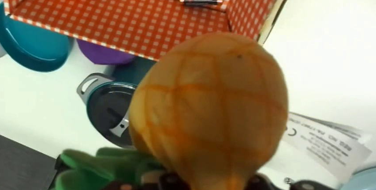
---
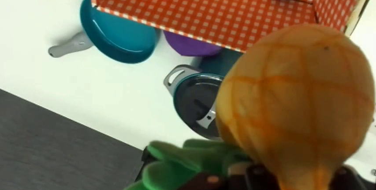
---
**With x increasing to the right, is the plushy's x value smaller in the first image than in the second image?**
Yes.

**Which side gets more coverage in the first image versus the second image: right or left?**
Right.

